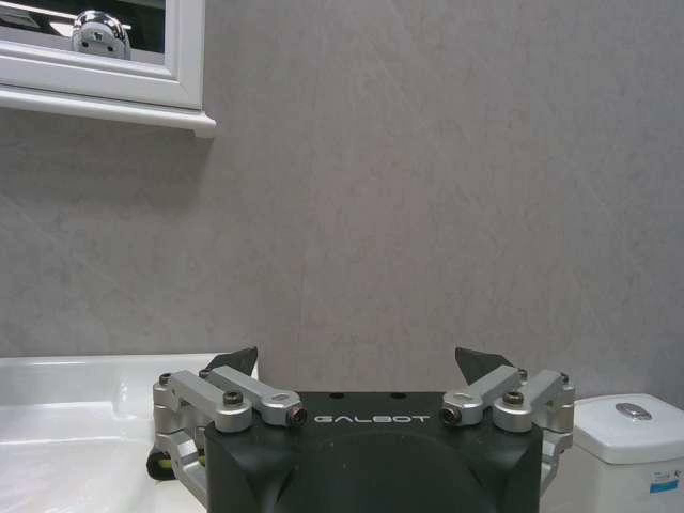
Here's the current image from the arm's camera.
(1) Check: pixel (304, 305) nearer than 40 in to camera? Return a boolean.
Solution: True
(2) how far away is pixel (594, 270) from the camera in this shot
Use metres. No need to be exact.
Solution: 0.94 m
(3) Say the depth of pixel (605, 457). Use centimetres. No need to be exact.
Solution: 81 cm
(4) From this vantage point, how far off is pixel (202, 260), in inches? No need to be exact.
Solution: 28 in
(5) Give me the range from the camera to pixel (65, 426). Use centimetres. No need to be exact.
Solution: 60 cm
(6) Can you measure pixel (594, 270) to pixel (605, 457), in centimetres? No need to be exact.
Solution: 39 cm
